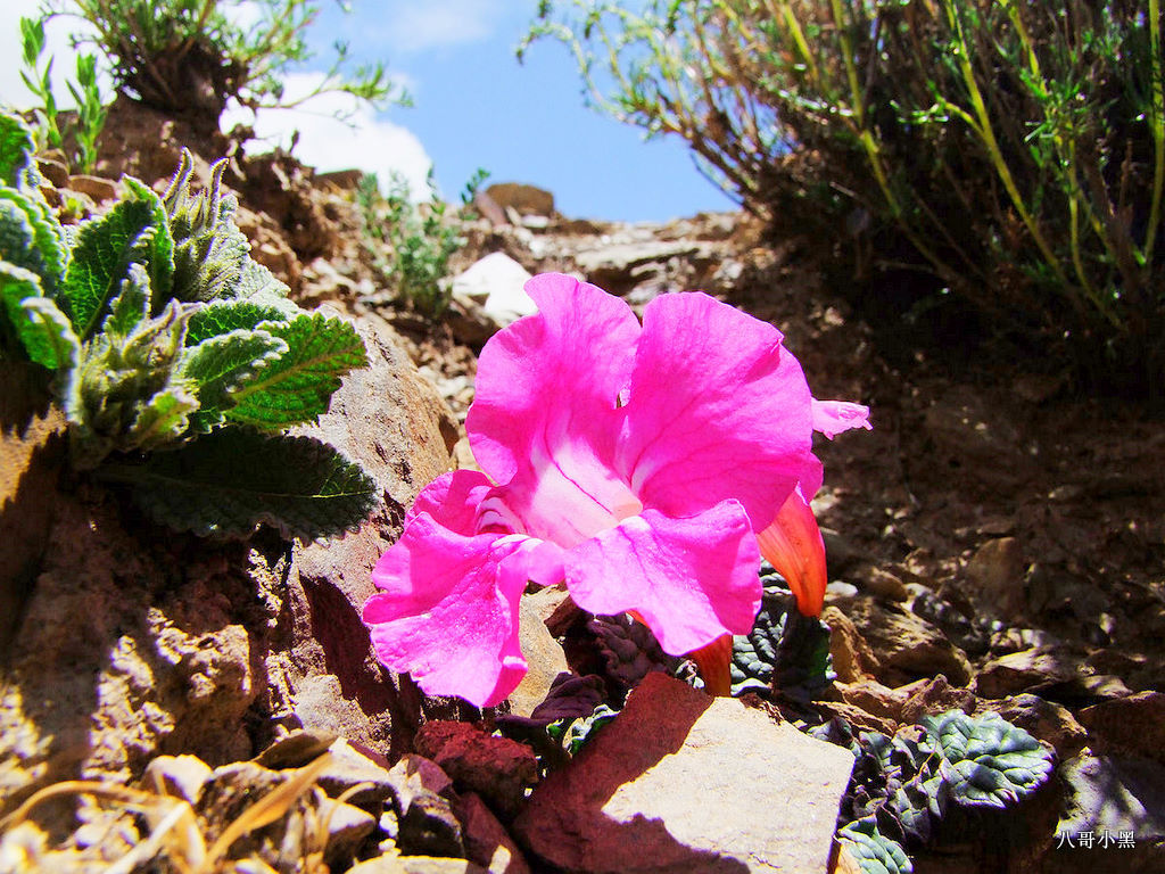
Estimate, in the real 3D scene, the distance from the green leaf at pixel <250, 486> to the reddish rock at pixel <480, 761>.
roughly 4.8 cm
How far from the camera would you say the reddish rock at pixel <480, 761> is?
roughly 17.3 cm
Along the viewing direction, how far away is the green leaf at pixel <250, 486>?
roughly 18.1 cm
Please determine how far apart the pink petal at pixel <556, 409> and the spot at pixel <488, 499> are.
roughly 1.6 cm
Give me the range from the camera to the spot at pixel <703, 472>.
roughly 18.7 cm
Give me the range from the camera to the spot at pixel <65, 504>.
roughly 16.6 cm
